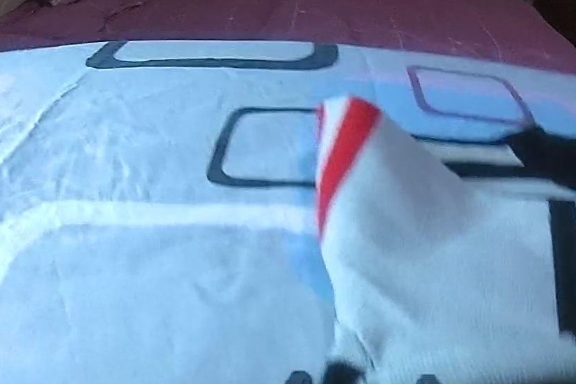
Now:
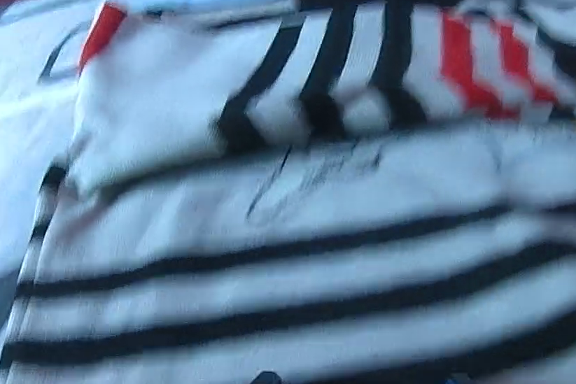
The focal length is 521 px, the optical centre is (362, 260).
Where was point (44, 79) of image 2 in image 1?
[218, 179]
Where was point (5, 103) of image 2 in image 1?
[169, 202]
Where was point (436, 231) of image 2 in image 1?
out of view
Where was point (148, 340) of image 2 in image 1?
out of view
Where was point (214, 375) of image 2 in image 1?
out of view
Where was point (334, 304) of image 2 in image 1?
out of view
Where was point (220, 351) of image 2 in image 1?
out of view
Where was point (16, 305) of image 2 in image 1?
out of view
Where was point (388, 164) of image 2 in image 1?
out of view
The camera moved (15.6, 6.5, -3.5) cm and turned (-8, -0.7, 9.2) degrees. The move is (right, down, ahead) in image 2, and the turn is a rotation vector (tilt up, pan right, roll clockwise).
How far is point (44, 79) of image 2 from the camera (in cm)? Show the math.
Same point in image 1: (218, 179)
Lens distortion: too large to triangulate
Depth by eye: about 33.3 cm
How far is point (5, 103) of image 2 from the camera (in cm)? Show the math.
Same point in image 1: (169, 202)
Lens distortion: too large to triangulate
Depth by eye: about 31.2 cm
